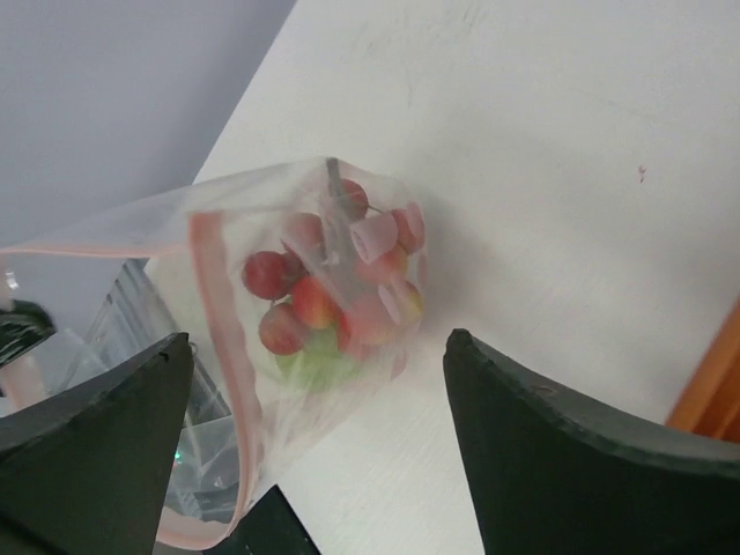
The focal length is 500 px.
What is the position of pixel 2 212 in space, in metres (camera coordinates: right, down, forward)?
(-0.469, -0.084, 0.586)

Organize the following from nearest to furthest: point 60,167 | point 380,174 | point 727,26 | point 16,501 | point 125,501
point 16,501 < point 125,501 < point 727,26 < point 380,174 < point 60,167

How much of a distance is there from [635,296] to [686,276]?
0.100 ft

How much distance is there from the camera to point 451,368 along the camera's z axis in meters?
0.143

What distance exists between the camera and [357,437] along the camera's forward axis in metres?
0.455

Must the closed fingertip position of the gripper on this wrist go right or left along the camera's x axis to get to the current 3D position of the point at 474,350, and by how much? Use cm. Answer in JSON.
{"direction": "right", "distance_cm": 4.3}

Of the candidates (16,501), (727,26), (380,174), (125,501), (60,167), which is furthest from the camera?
(60,167)

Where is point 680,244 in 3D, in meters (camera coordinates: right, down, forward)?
(0.196, -0.021, 0.339)

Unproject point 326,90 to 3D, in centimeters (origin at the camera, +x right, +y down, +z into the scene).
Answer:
(-5.4, -21.7, 57.5)

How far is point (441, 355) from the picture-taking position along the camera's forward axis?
425 millimetres

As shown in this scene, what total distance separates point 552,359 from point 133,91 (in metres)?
0.580

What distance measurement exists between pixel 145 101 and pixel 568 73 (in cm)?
50.7

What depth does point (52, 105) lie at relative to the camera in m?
0.562

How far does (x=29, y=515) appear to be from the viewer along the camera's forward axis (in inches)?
2.43

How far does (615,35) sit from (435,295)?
24.4 centimetres

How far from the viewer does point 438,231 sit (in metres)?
0.444

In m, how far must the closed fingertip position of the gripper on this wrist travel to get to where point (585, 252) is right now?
0.283

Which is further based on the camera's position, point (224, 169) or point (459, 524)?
point (224, 169)

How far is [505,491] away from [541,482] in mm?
18

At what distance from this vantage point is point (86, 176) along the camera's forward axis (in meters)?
0.630

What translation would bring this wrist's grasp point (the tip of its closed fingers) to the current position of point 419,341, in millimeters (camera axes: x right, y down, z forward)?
(58, 37, 289)

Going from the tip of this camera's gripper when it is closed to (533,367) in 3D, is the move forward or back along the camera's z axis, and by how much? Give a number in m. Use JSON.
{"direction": "forward", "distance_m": 0.235}

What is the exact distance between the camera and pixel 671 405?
329 millimetres

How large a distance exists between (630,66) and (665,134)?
0.214 ft

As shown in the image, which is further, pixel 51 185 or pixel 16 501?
pixel 51 185

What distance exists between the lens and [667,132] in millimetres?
366

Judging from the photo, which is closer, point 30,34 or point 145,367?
point 145,367
